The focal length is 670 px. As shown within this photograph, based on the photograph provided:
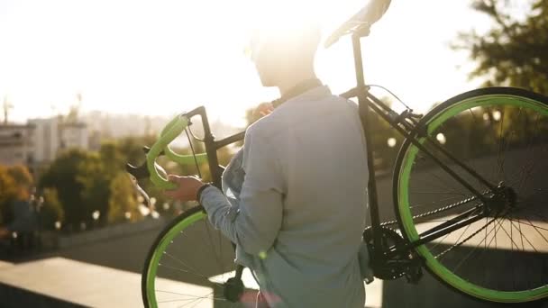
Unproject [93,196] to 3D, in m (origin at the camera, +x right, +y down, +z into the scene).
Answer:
(-16.10, 3.81, 59.75)

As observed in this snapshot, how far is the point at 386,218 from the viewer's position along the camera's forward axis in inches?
117

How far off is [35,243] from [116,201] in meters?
27.1

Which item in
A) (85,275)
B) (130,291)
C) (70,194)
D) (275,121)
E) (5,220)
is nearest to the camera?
(275,121)

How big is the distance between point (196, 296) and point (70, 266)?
3021 millimetres

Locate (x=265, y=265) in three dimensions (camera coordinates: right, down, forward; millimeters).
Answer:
(-28, 362, 2184)

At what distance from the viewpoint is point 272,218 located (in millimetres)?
2027

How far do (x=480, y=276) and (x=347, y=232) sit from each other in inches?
44.7

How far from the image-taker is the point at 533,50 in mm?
21266

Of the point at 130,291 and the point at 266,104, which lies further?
the point at 130,291

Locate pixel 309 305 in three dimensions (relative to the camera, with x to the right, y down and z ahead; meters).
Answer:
(0.11, 0.48, 2.13)

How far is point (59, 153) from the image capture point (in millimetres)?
69500

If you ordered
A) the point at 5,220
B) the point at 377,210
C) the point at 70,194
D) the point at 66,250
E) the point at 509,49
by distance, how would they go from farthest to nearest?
1. the point at 70,194
2. the point at 5,220
3. the point at 66,250
4. the point at 509,49
5. the point at 377,210

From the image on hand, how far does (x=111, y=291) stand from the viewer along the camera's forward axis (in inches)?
186

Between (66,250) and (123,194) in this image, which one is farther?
(123,194)

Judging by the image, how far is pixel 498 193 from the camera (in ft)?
8.63

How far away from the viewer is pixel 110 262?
24.2m

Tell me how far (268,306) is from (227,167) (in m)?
0.49

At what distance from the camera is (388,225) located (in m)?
2.75

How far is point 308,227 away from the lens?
211 cm

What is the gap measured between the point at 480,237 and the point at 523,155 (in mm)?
506

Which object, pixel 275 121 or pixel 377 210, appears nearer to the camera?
pixel 275 121

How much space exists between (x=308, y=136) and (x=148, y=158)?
1085 millimetres
